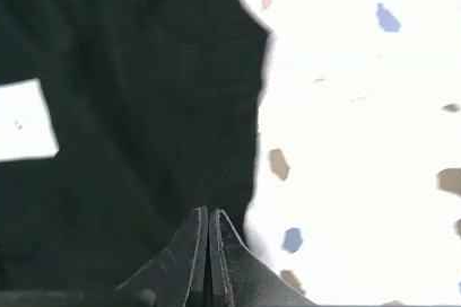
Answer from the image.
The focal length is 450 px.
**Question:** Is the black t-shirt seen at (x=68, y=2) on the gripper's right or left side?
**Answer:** Left.

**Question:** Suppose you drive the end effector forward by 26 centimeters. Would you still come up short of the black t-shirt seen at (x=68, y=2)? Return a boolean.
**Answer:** False

